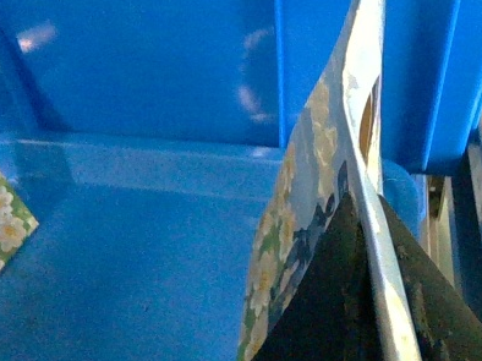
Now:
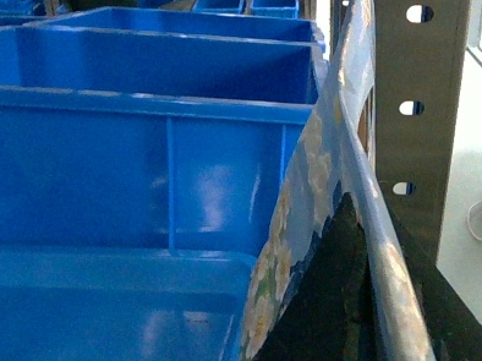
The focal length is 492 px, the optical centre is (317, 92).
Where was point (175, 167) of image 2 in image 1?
[287, 40]
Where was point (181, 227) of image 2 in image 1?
[293, 118]
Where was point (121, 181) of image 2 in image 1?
[213, 58]
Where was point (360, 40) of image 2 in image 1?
moved
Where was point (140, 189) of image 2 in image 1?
[238, 68]
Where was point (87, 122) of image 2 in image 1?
out of view
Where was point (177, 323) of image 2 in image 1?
hidden
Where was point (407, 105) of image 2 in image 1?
out of view
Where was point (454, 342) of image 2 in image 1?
on the gripper
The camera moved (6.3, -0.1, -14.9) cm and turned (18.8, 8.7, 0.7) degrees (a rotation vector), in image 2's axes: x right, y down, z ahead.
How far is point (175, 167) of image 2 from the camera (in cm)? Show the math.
In image 1: (287, 40)
Lens distortion: small
With the camera's turn undone = (287, 40) rotated by (-18.8, -8.7, -0.7) degrees = (209, 205)
Disparity in y = 205 - 167 = 38 px
Pixels from centre = 205 - 92 = 113 px
Depth = (focal length × move down - pixels from centre × move ahead) / disparity = (492 × (-0.1) - 113 × (-14.9)) / 38 = (-49.2 - (-1683.7)) / 38 = 1634.5 / 38 = 43.0 cm
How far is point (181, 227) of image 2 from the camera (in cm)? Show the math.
In image 1: (293, 118)
Lens distortion: small
With the camera's turn undone = (293, 118) rotated by (-18.8, -8.7, -0.7) degrees = (213, 293)
Disparity in y = 293 - 227 = 66 px
Pixels from centre = 293 - 92 = 201 px
Depth = (focal length × move down - pixels from centre × move ahead) / disparity = (492 × (-0.1) - 201 × (-14.9)) / 66 = (-49.2 - (-2994.9)) / 66 = 2945.7 / 66 = 44.6 cm
